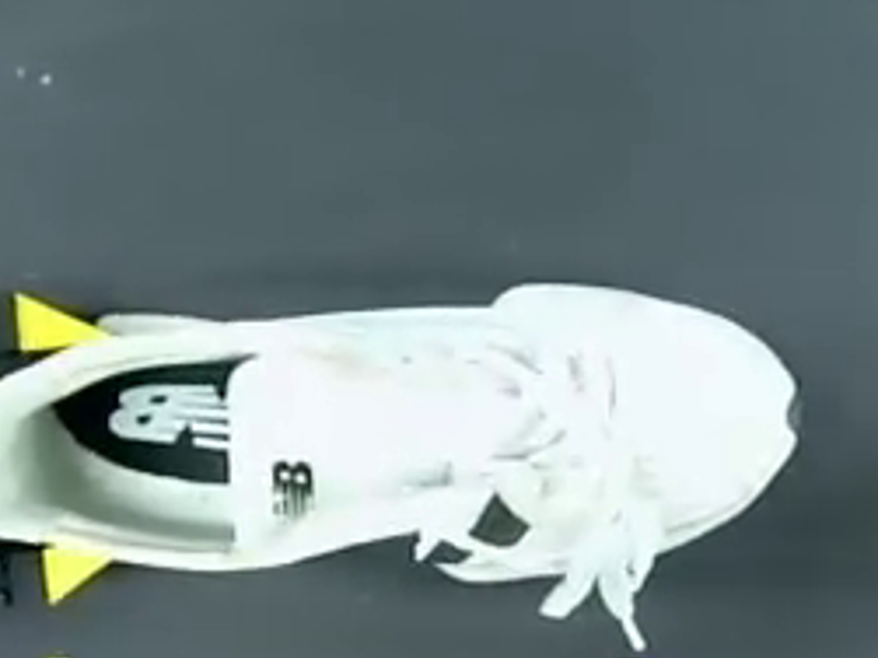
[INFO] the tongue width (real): 1.7 inches
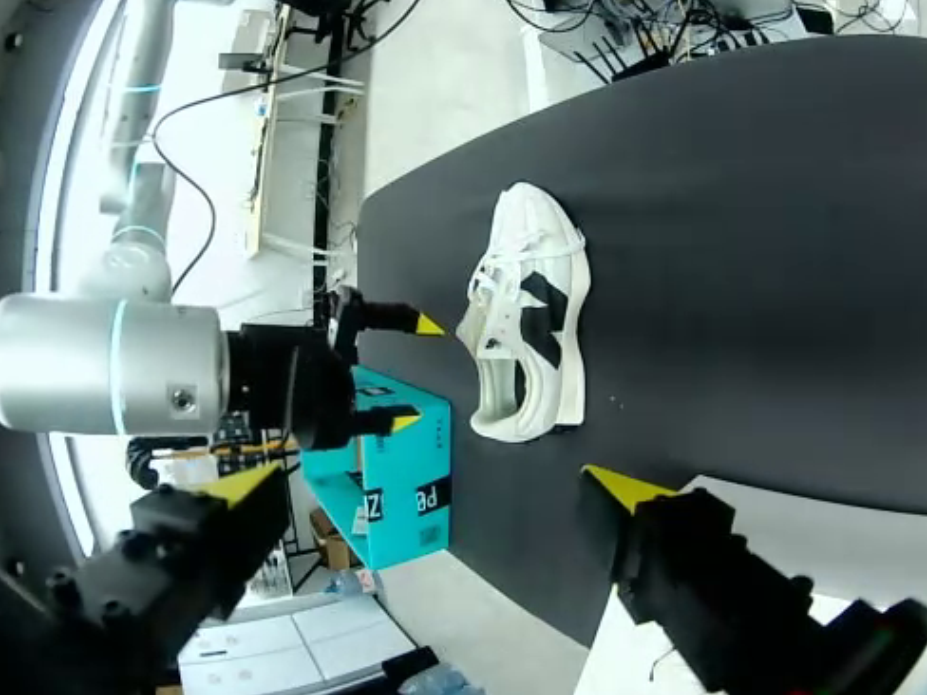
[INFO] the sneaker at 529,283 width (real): 4.7 inches
